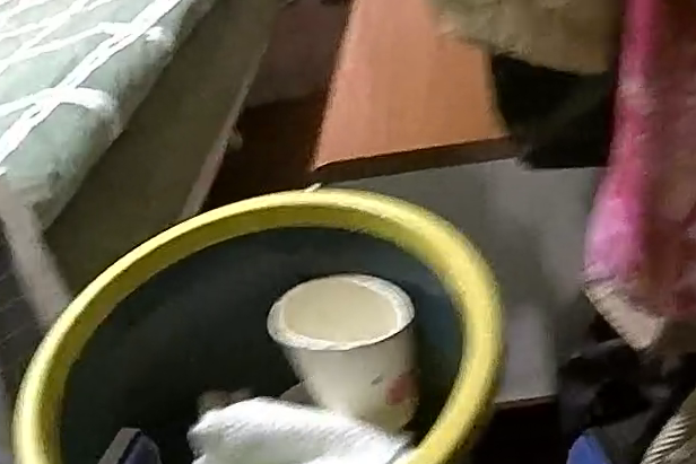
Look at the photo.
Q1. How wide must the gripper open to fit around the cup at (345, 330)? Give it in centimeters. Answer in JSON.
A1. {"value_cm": 6.6}

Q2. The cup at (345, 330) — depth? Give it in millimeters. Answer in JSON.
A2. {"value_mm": 369}

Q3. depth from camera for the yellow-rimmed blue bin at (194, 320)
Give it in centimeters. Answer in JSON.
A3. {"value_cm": 40.1}

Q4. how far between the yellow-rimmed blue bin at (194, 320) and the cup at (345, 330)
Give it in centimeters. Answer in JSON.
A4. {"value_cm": 9.5}

